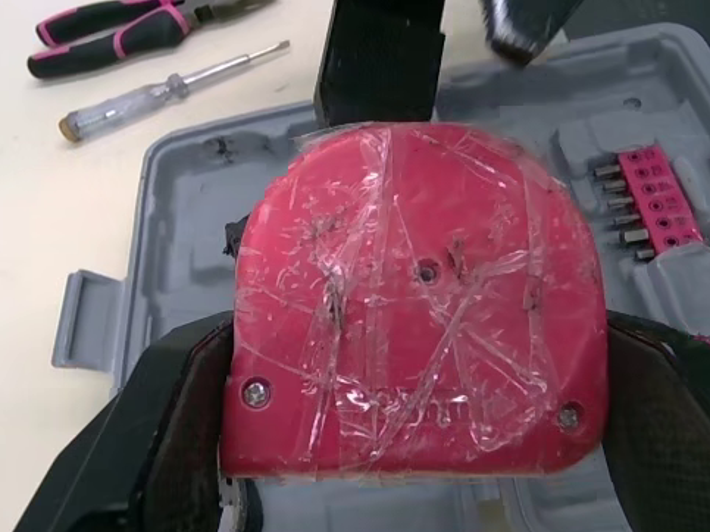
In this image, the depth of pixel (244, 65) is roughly 319 mm.
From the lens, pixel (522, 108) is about 251 mm away.
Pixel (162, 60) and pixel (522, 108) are 214 mm apart.
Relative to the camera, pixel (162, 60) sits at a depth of 340 mm.
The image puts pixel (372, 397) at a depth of 82 mm.
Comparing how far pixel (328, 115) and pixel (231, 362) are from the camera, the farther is pixel (328, 115).
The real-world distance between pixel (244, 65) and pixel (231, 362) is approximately 265 mm.
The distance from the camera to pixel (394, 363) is 83 mm.
